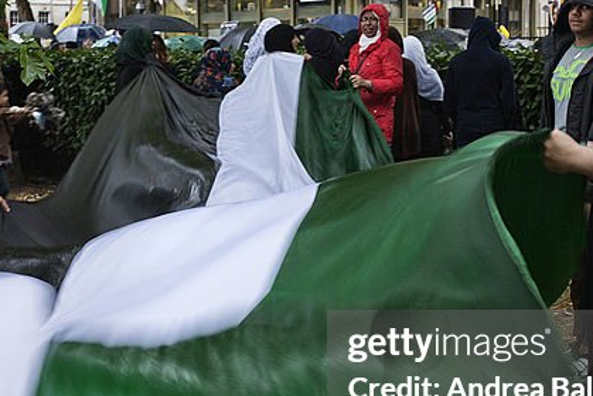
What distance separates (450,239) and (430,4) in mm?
28448

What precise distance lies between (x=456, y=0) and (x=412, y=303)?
31.4 metres

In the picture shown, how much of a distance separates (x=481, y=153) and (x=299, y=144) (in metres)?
4.98

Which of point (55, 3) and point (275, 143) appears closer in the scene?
point (275, 143)

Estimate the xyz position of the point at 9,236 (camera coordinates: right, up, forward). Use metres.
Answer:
(-1.39, -0.19, 6.53)

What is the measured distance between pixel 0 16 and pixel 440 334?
10.2 m

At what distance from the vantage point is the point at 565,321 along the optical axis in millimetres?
4036

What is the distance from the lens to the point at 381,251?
10.9ft

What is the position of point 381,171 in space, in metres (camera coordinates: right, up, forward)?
(0.22, 0.07, 3.62)

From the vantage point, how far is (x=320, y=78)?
8936 millimetres

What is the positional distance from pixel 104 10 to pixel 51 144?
2349 millimetres

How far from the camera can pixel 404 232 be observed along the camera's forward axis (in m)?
3.29

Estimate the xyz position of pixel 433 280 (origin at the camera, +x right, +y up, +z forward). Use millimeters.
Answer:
(313, -190, 3168)

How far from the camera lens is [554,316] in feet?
10.1

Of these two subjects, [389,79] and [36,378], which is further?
[389,79]

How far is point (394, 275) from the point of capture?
322 centimetres

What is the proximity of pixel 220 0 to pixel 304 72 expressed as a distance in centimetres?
2227

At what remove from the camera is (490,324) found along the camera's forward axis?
3.04m

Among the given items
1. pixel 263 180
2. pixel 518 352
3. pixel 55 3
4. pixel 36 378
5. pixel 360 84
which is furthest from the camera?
pixel 55 3

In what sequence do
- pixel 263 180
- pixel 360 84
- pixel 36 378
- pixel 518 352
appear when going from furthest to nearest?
pixel 360 84 > pixel 263 180 > pixel 36 378 > pixel 518 352

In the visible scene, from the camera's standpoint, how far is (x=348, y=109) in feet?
28.6

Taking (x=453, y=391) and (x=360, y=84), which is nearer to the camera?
(x=453, y=391)

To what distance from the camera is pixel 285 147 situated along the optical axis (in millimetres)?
8156
